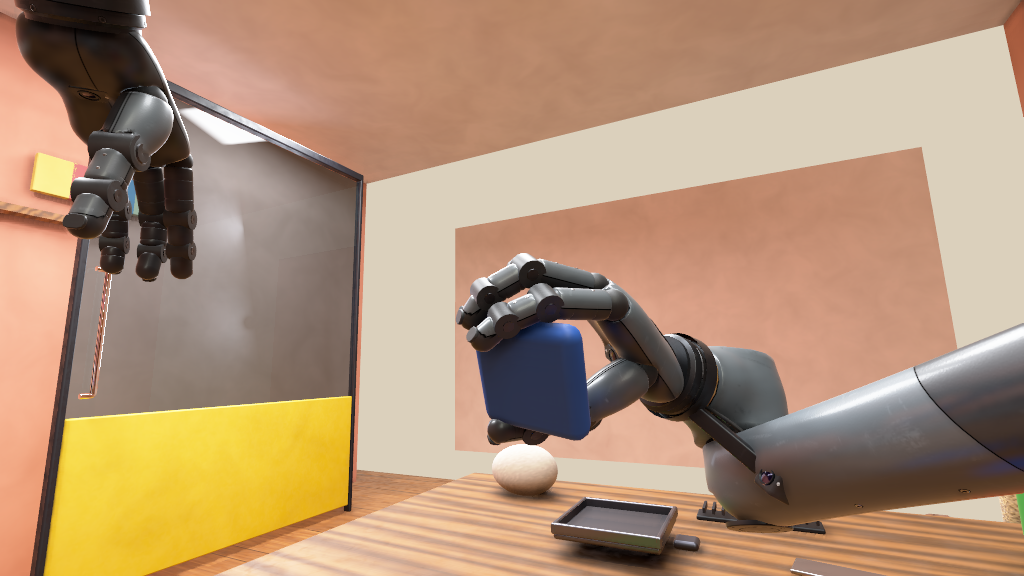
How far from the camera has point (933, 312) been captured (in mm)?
4159

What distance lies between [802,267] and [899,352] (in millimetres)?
1081

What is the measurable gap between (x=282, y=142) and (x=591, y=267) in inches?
140.39

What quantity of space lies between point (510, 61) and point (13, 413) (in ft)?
11.171

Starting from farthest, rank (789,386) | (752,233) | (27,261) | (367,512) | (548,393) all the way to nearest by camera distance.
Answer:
(752,233), (789,386), (367,512), (27,261), (548,393)

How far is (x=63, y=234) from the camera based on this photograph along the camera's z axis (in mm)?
2701

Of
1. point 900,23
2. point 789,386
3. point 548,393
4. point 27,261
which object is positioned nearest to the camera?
point 548,393

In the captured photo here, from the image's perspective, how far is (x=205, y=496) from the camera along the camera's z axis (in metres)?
2.627

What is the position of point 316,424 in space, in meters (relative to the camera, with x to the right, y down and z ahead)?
(-1.390, 0.970, 3.335)

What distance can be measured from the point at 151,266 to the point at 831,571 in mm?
849

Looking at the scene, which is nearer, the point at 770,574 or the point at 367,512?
the point at 770,574

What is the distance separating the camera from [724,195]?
508.2 centimetres

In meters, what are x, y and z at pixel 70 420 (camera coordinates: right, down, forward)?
(-2.014, 0.604, 2.140)

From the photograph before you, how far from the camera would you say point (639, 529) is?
2.371 feet

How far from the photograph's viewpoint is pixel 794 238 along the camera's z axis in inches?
186.04

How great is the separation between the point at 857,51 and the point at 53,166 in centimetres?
488.9

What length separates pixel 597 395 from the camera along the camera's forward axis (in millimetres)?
298

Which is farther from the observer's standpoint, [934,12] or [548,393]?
[934,12]

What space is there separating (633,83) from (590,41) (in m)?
0.579

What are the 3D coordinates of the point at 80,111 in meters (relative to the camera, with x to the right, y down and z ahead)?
(-0.287, -0.118, 0.313)

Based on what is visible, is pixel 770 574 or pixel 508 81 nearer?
pixel 770 574

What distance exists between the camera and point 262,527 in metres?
2.908

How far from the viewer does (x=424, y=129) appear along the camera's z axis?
388.1 centimetres
